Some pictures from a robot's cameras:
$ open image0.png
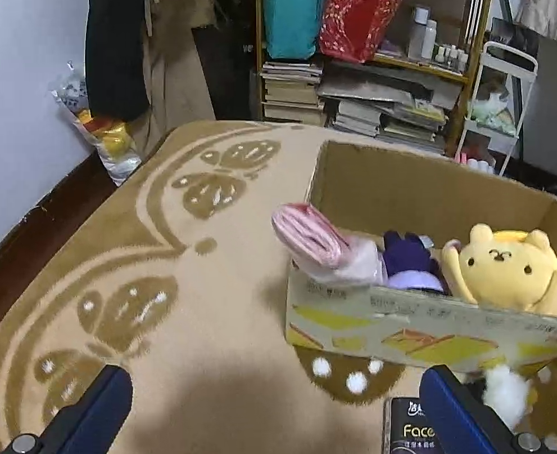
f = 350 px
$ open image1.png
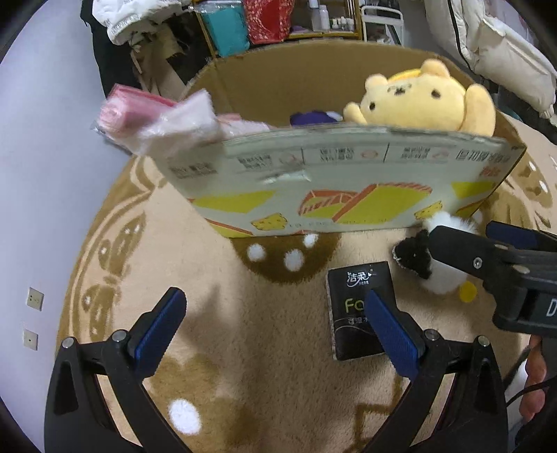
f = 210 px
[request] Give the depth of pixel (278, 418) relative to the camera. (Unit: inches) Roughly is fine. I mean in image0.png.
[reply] Measured from the camera, pixel (278, 418) is 9 in away.
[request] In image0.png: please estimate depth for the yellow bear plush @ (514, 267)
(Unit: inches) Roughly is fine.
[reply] From the lens, the yellow bear plush @ (514, 267) is about 8 in away.
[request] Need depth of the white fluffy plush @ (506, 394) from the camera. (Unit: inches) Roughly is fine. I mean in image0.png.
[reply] The white fluffy plush @ (506, 394) is at a depth of 8 in.
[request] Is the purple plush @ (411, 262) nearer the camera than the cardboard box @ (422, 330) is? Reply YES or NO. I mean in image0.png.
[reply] NO
